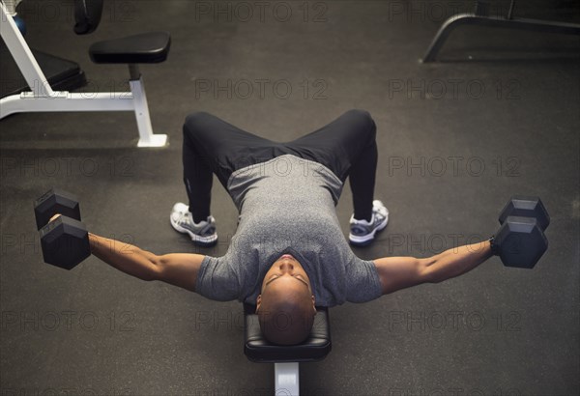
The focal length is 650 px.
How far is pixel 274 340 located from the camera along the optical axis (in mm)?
1561

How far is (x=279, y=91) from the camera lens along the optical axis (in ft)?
11.2

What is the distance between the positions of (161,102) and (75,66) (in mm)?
449

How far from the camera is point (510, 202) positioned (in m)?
1.77

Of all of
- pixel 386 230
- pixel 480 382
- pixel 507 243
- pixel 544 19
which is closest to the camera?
pixel 507 243

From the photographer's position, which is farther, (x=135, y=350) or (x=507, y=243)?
(x=135, y=350)

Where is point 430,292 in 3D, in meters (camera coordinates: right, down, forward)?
(0.49, 0.33, 2.27)

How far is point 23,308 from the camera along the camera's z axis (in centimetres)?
220

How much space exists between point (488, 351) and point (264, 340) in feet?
2.84

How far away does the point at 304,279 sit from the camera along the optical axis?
1.56 metres

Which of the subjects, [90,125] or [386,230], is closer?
[386,230]

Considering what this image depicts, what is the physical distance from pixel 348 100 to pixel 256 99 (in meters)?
0.47

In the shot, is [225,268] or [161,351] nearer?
[225,268]

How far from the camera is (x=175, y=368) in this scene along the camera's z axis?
6.66 ft

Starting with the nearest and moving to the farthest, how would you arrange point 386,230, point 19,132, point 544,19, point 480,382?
point 480,382
point 386,230
point 19,132
point 544,19

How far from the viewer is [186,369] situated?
6.65 ft

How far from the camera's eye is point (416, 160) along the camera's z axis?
2.91 metres

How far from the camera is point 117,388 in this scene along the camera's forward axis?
1971mm

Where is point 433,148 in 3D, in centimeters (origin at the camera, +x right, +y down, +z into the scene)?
(66, -23, 299)

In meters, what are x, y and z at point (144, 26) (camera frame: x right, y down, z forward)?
(-0.89, -1.05, 3.97)

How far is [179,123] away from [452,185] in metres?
1.33

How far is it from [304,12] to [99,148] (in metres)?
1.82

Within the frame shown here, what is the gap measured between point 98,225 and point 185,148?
0.61m
